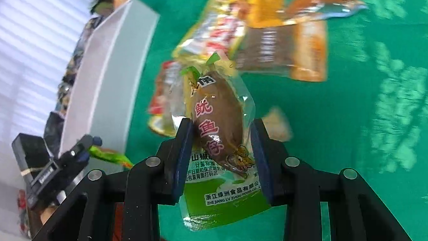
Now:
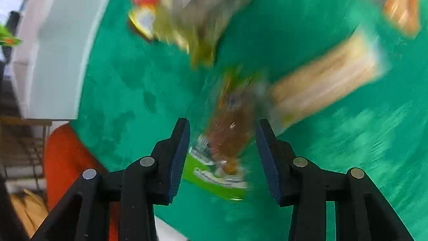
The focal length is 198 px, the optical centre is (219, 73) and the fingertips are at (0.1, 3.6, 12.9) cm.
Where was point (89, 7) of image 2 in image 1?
[121, 114]
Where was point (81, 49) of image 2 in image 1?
[120, 146]
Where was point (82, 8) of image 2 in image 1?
[116, 115]
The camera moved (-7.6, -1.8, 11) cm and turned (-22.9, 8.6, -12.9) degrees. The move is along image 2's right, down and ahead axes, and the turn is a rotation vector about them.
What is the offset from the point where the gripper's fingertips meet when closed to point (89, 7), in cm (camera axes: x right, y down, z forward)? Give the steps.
In image 1: (121, 114)
Lens distortion: too large to triangulate
Estimated depth ~ 23.9 cm
Right of the camera ~ -19.6 cm
Down from the camera ~ -9.9 cm
From the fingertips = (right, down, depth) - fingertips = (-19.6, -9.9, 23.9) - (0.1, 3.6, 12.9) = (-19.7, -13.5, 11.0) cm
Would the fingertips close on that exact spot? no
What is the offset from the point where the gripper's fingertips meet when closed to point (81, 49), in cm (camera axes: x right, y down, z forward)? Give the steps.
In image 1: (120, 146)
Lens distortion: too large to triangulate
Estimated depth ~ 24.6 cm
Right of the camera ~ -21.1 cm
Down from the camera ~ -3.6 cm
From the fingertips = (right, down, depth) - fingertips = (-21.1, -3.6, 24.6) - (0.1, 3.6, 12.9) = (-21.2, -7.2, 11.7) cm
Would the fingertips close on that exact spot? no
